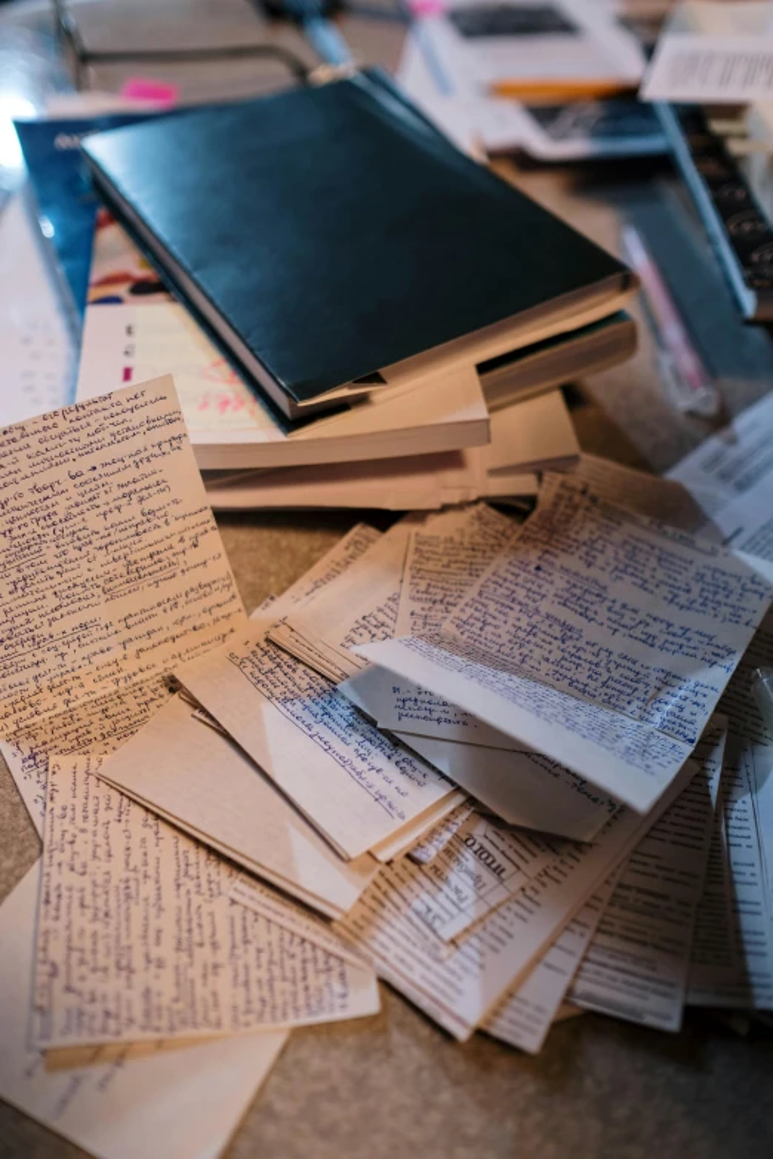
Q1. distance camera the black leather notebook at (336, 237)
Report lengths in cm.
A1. 55.9 centimeters

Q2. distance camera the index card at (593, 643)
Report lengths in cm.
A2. 49.7 centimeters

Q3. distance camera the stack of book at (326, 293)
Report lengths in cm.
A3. 53.2 centimeters

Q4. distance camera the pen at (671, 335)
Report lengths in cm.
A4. 62.6 centimeters

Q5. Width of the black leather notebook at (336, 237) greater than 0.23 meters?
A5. no

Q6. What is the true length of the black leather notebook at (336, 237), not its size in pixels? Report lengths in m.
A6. 0.208 meters

